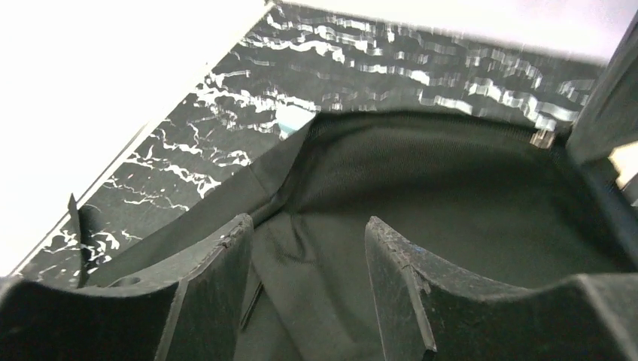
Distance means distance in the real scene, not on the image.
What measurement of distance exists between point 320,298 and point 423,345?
0.165m

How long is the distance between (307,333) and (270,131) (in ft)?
0.884

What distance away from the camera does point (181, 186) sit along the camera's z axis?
38.7 cm

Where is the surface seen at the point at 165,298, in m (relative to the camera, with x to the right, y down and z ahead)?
(-0.028, 0.022, 0.061)

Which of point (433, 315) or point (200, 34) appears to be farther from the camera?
point (200, 34)

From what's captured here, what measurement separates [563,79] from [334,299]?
426mm

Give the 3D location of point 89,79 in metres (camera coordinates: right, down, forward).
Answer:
(-0.265, -0.124, 0.380)

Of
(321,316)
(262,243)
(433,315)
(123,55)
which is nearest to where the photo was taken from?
(433,315)

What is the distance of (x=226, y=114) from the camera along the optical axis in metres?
0.445

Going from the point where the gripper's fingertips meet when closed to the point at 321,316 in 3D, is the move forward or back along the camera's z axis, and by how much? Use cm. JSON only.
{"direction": "forward", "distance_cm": 7.1}

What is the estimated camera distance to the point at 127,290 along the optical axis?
0.060 meters

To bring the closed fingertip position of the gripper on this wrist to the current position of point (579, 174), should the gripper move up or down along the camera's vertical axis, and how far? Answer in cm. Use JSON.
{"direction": "up", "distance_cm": 2.3}

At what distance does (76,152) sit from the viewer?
393 mm

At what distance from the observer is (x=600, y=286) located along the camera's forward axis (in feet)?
0.108

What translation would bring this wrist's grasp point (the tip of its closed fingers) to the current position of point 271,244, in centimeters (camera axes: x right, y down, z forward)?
(-2.9, 2.9, 10.2)

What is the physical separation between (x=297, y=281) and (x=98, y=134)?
34.4 centimetres

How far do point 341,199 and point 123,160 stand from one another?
31.3 cm

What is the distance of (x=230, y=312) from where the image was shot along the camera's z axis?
10.9cm

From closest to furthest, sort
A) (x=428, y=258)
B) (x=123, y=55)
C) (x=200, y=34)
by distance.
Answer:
(x=428, y=258) < (x=123, y=55) < (x=200, y=34)

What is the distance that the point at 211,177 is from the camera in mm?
390

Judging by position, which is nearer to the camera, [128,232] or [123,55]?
[128,232]

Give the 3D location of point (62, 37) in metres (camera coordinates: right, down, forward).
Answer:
(-0.269, -0.158, 0.345)

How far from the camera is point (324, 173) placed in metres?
0.259

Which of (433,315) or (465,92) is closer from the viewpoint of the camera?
(433,315)

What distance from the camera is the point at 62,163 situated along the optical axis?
384 millimetres

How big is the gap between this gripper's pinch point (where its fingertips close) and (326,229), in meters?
0.118

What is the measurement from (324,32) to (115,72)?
31.1cm
